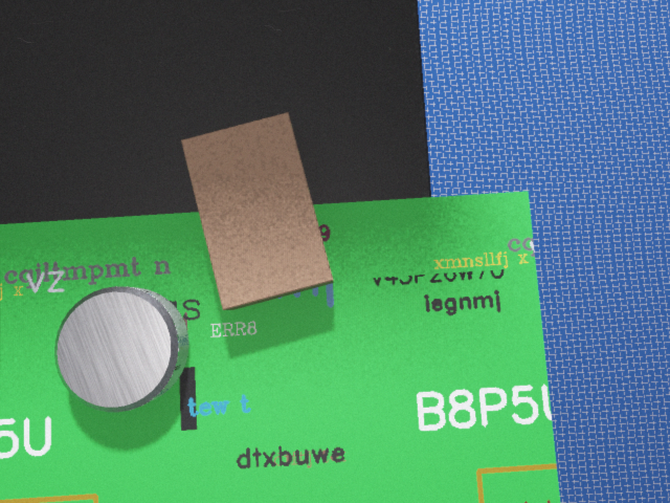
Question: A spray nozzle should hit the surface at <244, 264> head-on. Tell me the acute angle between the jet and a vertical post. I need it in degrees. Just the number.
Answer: 0

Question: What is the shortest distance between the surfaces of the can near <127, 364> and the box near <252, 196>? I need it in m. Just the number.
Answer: 0.035

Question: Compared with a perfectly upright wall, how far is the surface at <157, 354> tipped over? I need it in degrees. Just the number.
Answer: 90

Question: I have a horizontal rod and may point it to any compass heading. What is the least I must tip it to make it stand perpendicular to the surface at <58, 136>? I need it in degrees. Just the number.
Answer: 90

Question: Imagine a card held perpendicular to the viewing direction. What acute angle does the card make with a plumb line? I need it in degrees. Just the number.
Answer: 84

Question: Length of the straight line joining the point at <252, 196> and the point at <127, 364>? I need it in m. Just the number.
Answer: 0.141

